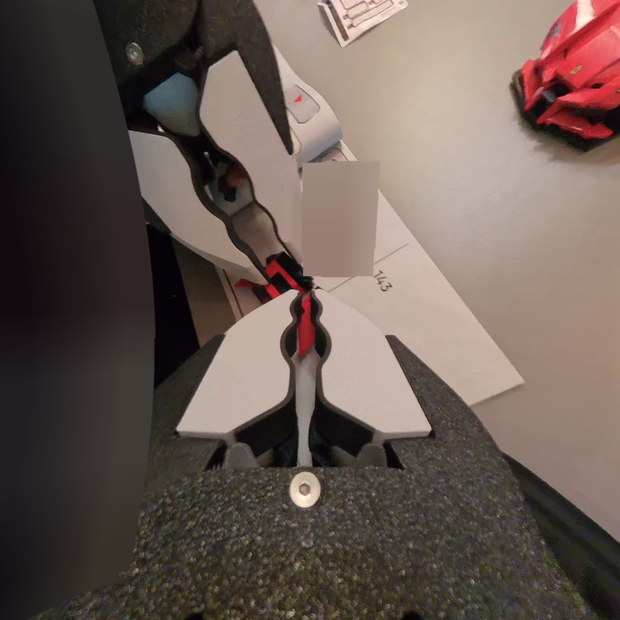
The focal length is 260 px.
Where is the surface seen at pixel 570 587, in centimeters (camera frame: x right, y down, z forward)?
(9.2, 9.8, 9.1)

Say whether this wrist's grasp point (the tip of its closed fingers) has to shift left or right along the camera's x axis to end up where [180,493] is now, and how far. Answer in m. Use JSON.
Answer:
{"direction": "left", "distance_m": 0.023}

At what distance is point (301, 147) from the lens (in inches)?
7.04

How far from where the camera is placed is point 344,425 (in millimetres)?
68

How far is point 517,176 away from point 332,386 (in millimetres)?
160

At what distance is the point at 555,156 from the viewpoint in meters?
0.14

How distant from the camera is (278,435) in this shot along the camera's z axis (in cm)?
7.3

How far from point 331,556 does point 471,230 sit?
0.524 feet

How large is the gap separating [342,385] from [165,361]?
0.17 meters

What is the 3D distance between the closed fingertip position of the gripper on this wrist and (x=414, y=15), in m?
0.22

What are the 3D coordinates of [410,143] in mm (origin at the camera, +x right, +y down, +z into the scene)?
(65, -108, 169)

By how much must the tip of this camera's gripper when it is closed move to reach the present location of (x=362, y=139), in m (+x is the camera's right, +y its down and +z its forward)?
(0.038, -0.110, 0.037)

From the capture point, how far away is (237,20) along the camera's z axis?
9.7 centimetres

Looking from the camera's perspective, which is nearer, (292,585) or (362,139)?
(292,585)

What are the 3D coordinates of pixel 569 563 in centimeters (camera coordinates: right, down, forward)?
(9.3, 9.1, 9.3)

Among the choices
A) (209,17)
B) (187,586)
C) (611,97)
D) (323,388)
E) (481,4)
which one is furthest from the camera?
(481,4)

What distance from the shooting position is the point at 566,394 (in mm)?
118

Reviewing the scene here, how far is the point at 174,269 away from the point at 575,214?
25.9 centimetres

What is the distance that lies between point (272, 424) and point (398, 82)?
0.23 meters

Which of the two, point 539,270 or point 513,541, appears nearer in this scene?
point 513,541

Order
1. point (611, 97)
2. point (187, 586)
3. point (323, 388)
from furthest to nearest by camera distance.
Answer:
point (611, 97)
point (323, 388)
point (187, 586)

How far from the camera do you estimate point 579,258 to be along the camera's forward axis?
0.13 m

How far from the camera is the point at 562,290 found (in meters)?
0.13

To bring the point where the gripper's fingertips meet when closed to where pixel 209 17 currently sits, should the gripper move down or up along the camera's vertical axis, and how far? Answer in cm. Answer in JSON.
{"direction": "up", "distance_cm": 9.9}

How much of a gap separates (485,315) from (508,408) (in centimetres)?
4.5

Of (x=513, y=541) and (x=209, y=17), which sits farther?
(x=209, y=17)

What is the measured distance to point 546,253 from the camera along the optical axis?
13.2 cm
